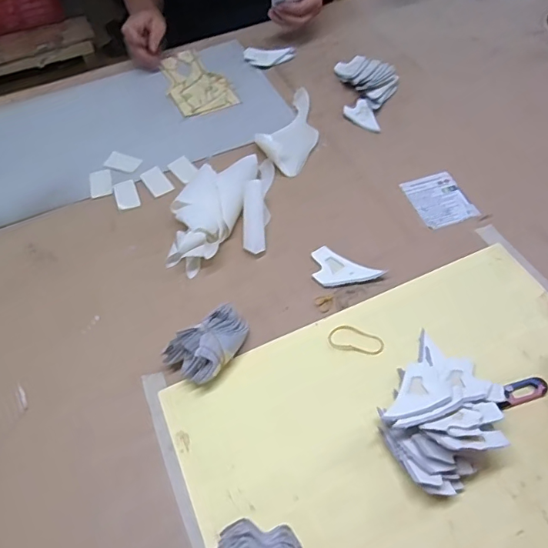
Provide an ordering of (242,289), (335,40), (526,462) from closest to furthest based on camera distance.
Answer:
(526,462), (242,289), (335,40)

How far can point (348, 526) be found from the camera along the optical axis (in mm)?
428

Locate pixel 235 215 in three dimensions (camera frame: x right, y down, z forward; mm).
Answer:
(-48, -75, 605)

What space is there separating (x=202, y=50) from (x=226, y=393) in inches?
25.90

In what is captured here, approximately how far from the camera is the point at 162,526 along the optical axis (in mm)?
434

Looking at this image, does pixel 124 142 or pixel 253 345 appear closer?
pixel 253 345

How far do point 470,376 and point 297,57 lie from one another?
2.068 feet

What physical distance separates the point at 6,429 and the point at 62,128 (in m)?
0.465

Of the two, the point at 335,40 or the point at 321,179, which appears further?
the point at 335,40

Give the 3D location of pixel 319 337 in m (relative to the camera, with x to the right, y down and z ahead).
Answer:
(0.050, 0.070, 0.531)

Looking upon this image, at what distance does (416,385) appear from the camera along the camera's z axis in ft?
1.560

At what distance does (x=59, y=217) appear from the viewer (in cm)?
65.0

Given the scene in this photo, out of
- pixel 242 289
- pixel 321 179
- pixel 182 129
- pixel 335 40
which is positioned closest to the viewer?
pixel 242 289

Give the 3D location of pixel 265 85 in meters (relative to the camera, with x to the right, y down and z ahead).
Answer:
(-0.015, -0.318, 0.803)

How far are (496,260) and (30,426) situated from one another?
1.790 feet

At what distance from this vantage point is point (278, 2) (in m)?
0.789

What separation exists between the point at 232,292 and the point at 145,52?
19.28 inches

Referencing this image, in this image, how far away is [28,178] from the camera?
69.5 cm

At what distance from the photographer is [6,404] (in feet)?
1.654

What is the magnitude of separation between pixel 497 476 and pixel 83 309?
470 millimetres

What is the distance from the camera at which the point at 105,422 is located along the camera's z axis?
0.494 m

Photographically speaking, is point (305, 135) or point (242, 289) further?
point (305, 135)

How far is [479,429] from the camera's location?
0.430 metres
